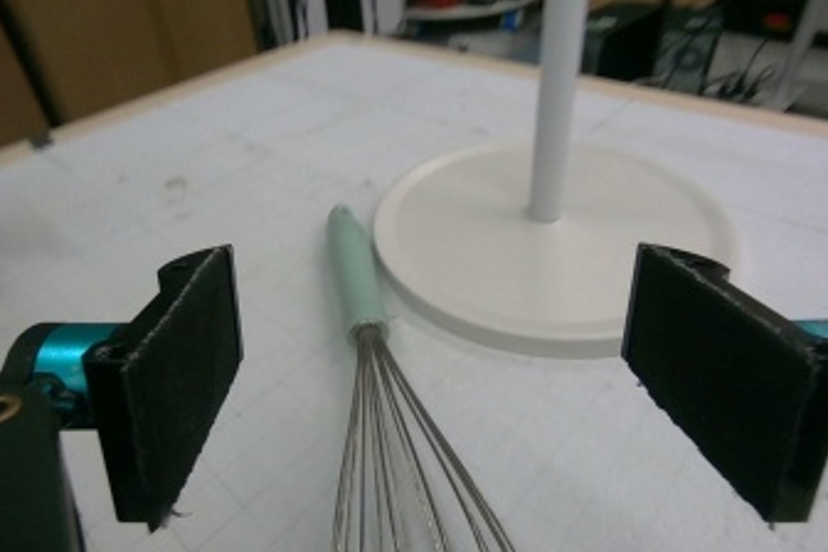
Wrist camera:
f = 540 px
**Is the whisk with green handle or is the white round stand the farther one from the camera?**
The white round stand, by depth.

